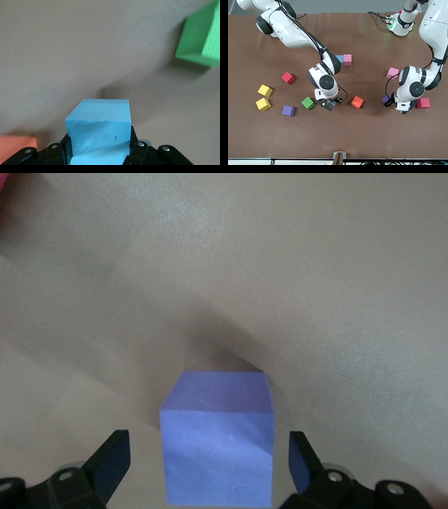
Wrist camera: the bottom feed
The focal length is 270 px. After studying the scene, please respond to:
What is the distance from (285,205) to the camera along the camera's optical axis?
168mm

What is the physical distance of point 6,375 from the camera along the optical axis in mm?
209

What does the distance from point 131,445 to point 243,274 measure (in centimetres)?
15.9

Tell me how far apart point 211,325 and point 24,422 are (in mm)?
174

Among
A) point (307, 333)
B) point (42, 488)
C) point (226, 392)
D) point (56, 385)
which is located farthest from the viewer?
point (56, 385)

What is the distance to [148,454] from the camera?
0.217 meters

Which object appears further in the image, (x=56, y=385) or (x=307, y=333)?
(x=56, y=385)

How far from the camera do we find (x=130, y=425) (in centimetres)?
21.2

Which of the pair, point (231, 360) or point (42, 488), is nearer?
point (42, 488)

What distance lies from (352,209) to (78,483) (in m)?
0.200

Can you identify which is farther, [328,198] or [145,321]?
[145,321]

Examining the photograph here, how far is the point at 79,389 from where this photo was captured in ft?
0.680

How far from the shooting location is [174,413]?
14.0 cm

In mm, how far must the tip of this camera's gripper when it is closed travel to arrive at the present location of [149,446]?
75

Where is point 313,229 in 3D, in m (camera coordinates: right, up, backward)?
(0.055, 0.072, -0.170)

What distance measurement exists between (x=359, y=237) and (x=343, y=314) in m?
0.049

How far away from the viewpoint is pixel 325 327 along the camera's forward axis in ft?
0.606

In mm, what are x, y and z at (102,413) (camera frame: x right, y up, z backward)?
(-97, -55, -211)

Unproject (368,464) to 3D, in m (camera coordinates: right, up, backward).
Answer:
(0.110, -0.093, -0.208)

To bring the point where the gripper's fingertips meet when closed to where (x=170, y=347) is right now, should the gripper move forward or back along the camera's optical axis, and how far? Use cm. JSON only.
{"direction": "forward", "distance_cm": 3.1}

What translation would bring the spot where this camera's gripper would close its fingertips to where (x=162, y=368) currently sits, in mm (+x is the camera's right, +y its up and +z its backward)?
(-37, 44, -35)

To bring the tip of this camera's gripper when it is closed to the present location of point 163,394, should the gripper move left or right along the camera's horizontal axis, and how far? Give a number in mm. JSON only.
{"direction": "left", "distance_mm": 37}

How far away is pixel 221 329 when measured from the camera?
0.622 ft

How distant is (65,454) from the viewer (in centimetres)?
22.3

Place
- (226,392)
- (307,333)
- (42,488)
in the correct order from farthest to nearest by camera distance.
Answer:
(307,333)
(226,392)
(42,488)

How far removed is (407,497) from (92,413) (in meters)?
0.205
